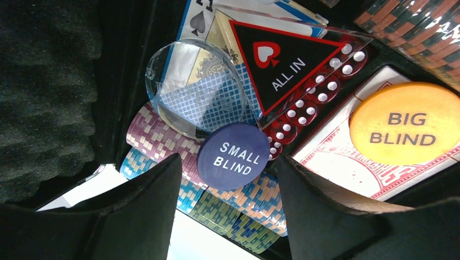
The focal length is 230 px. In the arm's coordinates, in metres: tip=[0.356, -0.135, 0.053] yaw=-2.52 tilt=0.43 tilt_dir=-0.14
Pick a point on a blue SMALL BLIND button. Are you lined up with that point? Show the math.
Blue SMALL BLIND button: pixel (233, 156)
Spot straight below the gripper: (228, 158)
Offset right in the image ≈ 0.005 m
Offset up in the image ≈ 0.007 m
Image right, in the arm's axes = (cos(yaw), sin(yaw)) = (cos(-2.52), sin(-2.52)) = (-0.813, -0.582)
Image up, in the arm's axes = (-sin(yaw), cos(yaw)) = (0.582, -0.813)
Move = offset right × image right + offset up × image up = 0.005 × (-0.813, -0.582) + 0.007 × (0.582, -0.813) = (0.000, -0.009) m
Target = tip + move = (0.356, -0.135) + (0.000, -0.009) = (0.356, -0.144) m
Length of the move = √(0.000² + (-0.009)²) = 0.009 m
Lined up (within 0.02 m)? 0.009 < 0.02, so yes
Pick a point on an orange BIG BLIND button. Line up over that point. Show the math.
Orange BIG BLIND button: pixel (405, 130)
Spot straight below the gripper: (228, 158)
Offset right in the image ≈ 0.090 m
Offset up in the image ≈ 0.034 m
Image right, in the arm's axes = (cos(yaw), sin(yaw)) = (cos(-2.52), sin(-2.52)) = (-0.813, -0.582)
Image up, in the arm's axes = (-sin(yaw), cos(yaw)) = (0.582, -0.813)
Move = offset right × image right + offset up × image up = 0.090 × (-0.813, -0.582) + 0.034 × (0.582, -0.813) = (-0.053, -0.080) m
Target = tip + move = (0.356, -0.135) + (-0.053, -0.080) = (0.303, -0.215) m
Length of the move = √((-0.053)² + (-0.080)²) = 0.096 m
Lined up already (within 0.02 m)? 0.096 ≥ 0.02, so no
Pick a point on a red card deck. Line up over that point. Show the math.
Red card deck: pixel (336, 162)
Spot straight below the gripper: (228, 158)
Offset right in the image ≈ 0.065 m
Offset up in the image ≈ 0.000 m
Image right, in the arm's axes = (cos(yaw), sin(yaw)) = (cos(-2.52), sin(-2.52)) = (-0.813, -0.582)
Image up, in the arm's axes = (-sin(yaw), cos(yaw)) = (0.582, -0.813)
Move = offset right × image right + offset up × image up = 0.065 × (-0.813, -0.582) + 0.000 × (0.582, -0.813) = (-0.053, -0.038) m
Target = tip + move = (0.356, -0.135) + (-0.053, -0.038) = (0.303, -0.173) m
Length of the move = √((-0.053)² + (-0.038)²) = 0.065 m
Lined up already (within 0.02 m)? 0.065 ≥ 0.02, so no
